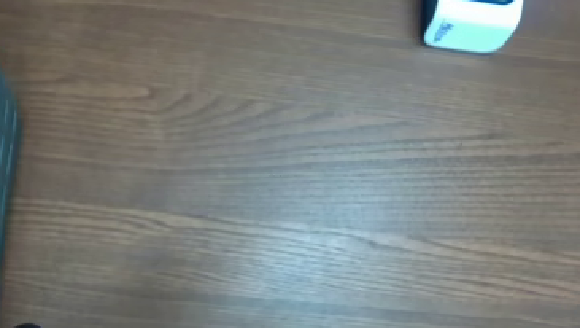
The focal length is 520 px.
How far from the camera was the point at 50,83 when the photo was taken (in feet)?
1.694

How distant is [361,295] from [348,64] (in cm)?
23.9

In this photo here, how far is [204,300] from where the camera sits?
48.0 cm

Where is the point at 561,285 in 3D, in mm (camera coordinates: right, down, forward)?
(279, 125, 513)

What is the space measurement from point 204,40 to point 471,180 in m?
0.314

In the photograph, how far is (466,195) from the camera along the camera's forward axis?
52.7 cm

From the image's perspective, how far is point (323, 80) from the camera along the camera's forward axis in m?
0.543

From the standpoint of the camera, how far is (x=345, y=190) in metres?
0.517

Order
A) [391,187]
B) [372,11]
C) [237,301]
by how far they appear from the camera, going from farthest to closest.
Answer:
[372,11], [391,187], [237,301]

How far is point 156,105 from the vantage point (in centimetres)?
52.0

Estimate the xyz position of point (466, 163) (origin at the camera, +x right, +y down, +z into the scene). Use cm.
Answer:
(18.6, -0.1, 53.5)

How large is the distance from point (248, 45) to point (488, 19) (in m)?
0.245

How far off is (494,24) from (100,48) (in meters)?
0.398

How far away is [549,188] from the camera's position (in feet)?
1.759

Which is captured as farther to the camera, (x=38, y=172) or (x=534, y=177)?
(x=534, y=177)

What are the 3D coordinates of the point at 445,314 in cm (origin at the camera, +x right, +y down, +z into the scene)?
(15.3, 14.7, 49.6)

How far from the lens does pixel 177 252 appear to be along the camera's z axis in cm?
48.9

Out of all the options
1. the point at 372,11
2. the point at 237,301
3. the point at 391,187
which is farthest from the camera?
the point at 372,11

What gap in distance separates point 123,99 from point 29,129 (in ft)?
0.299

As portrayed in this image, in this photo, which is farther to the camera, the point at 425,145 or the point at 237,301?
the point at 425,145

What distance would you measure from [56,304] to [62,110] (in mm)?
183

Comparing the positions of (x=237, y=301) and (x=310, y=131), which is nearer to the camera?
(x=237, y=301)

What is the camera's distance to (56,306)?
46.8cm
